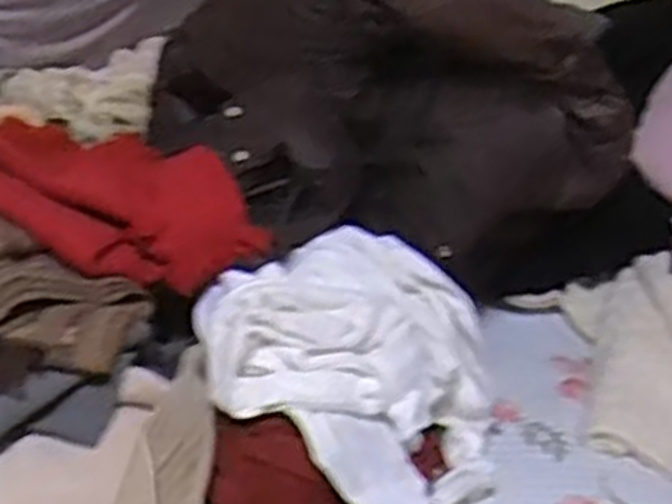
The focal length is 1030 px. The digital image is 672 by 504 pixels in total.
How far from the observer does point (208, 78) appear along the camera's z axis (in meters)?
1.039

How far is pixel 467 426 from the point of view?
0.977 meters

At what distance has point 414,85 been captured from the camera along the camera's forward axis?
102.9 cm

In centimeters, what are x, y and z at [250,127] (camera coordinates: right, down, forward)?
(-8.2, -12.0, 98.9)

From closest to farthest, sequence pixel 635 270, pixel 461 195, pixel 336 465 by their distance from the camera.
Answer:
pixel 336 465, pixel 461 195, pixel 635 270

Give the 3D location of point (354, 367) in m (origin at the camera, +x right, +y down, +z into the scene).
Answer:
(0.015, 0.094, 0.850)

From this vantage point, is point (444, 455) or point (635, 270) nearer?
point (444, 455)

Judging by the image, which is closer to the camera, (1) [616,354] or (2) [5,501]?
(2) [5,501]

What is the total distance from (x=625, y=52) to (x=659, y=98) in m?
0.191

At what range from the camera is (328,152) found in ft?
3.108

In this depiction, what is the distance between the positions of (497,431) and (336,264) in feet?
0.775

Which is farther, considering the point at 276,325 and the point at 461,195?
the point at 461,195

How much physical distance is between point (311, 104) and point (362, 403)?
0.284m

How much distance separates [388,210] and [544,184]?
0.172 meters

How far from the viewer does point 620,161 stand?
1.106 m

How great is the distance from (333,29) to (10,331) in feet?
1.381

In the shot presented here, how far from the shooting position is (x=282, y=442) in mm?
810

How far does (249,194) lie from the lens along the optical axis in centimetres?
97.7

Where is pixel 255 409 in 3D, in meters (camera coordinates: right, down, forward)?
(-0.063, 0.123, 0.815)

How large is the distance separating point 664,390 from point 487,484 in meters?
0.235

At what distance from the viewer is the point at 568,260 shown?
112.6 cm

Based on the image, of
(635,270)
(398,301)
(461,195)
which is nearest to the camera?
(398,301)

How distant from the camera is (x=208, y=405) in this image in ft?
2.682
